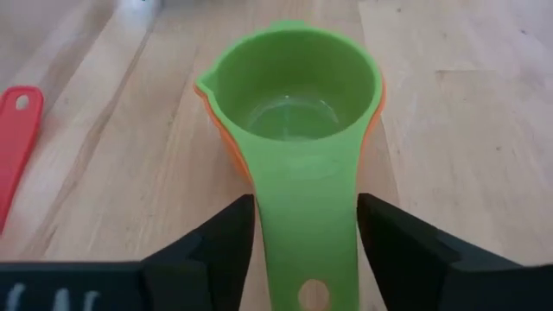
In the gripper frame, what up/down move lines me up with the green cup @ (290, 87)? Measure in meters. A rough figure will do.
Move 0.04 meters up.
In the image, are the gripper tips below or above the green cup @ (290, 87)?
In the image, the gripper tips are below the green cup @ (290, 87).
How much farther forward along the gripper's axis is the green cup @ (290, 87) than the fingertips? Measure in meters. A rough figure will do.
0.08 meters in the pointing direction.
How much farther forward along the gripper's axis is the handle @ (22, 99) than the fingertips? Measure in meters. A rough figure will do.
0.09 meters in the pointing direction.
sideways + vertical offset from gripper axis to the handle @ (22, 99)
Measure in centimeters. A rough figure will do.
The gripper should go 18 centimeters left and 3 centimeters up.
